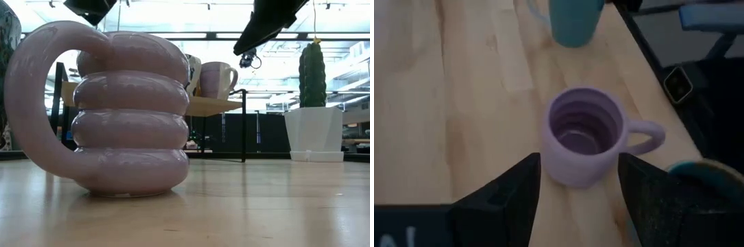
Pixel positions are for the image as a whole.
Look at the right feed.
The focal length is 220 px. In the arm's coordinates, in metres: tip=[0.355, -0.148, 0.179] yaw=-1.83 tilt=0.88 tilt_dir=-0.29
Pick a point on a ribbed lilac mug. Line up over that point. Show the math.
Ribbed lilac mug: pixel (586, 140)
Going straight down, the gripper lands at: (565, 218)
Offset right in the image ≈ 0.026 m
Offset up in the image ≈ 0.093 m
Image right, in the arm's axes = (cos(yaw), sin(yaw)) = (cos(-1.83), sin(-1.83)) = (-0.256, -0.967)
Image up, in the arm's axes = (-sin(yaw), cos(yaw)) = (0.967, -0.256)
Move = offset right × image right + offset up × image up = 0.026 × (-0.256, -0.967) + 0.093 × (0.967, -0.256) = (0.083, -0.049) m
Target = tip + move = (0.355, -0.148) + (0.083, -0.049) = (0.438, -0.197) m
Length of the move = √(0.083² + (-0.049)²) = 0.096 m
Already lined up (within 0.02 m)? 0.096 ≥ 0.02, so no
